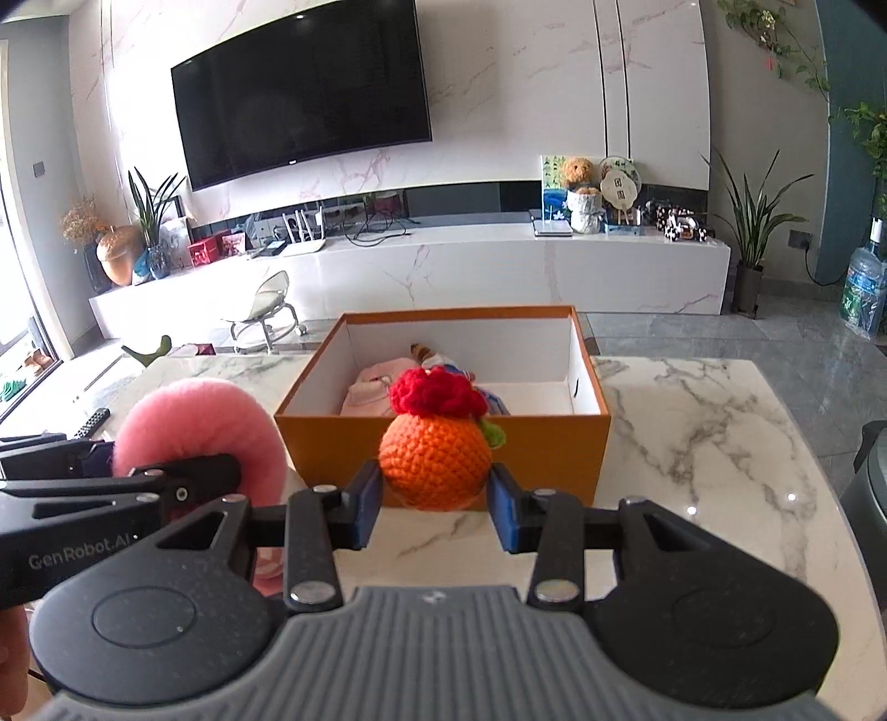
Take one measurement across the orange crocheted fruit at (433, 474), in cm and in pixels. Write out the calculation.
Real size ≈ 2.9 cm
Opposite edges: (432, 510), (437, 415)
Size in pixels = √((437 − 432)² + (510 − 415)²) = 95 px
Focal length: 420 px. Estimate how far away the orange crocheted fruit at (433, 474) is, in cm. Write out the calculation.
Distance from the camera = focal length × real size / size in pixels = 420 × 2.9 / 95 = 12.8 cm
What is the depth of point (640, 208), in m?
1.45
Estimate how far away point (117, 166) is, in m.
1.67
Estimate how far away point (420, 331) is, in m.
0.52
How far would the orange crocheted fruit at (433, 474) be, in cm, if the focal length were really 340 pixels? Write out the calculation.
Distance from the camera = focal length × real size / size in pixels = 340 × 2.9 / 95 = 10.4 cm
